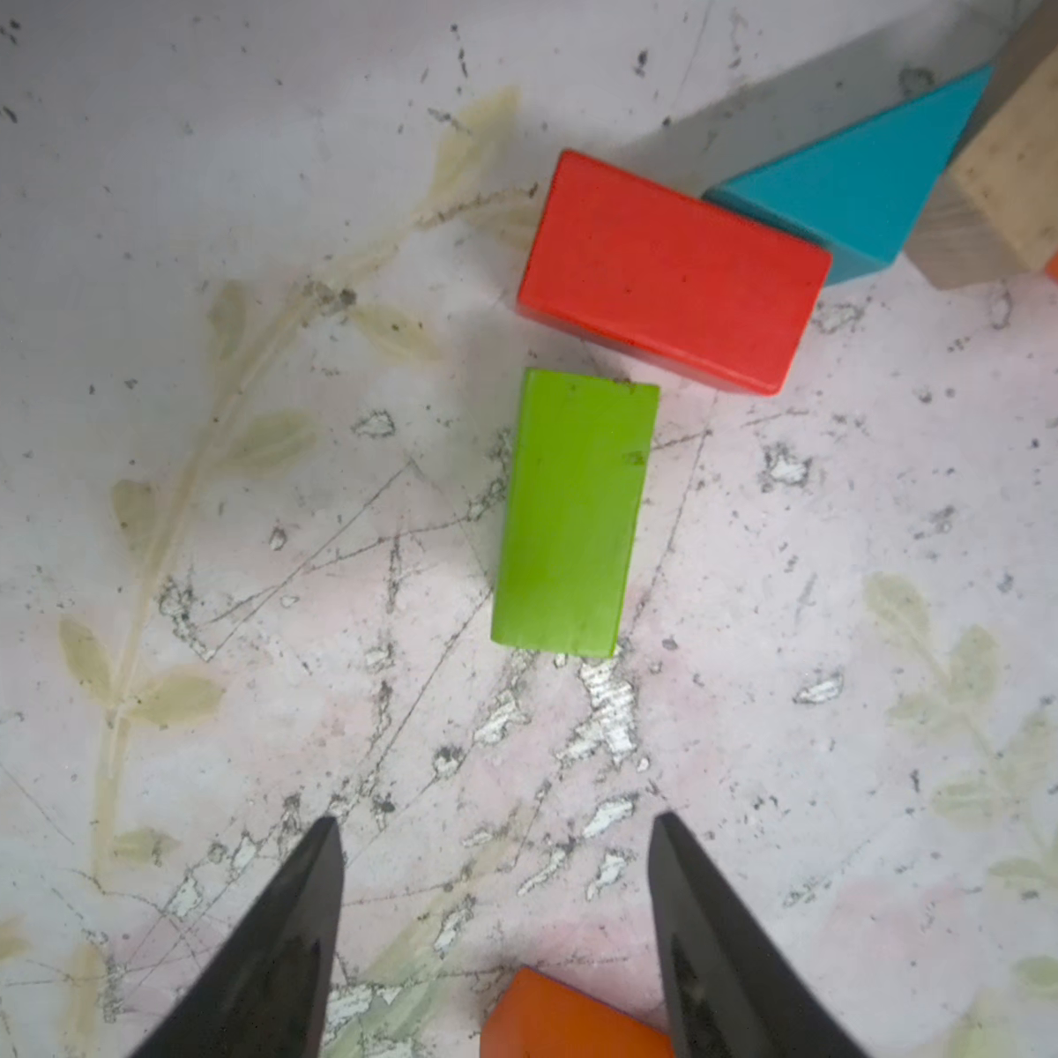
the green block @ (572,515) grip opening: 29 mm
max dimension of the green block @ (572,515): 59 mm
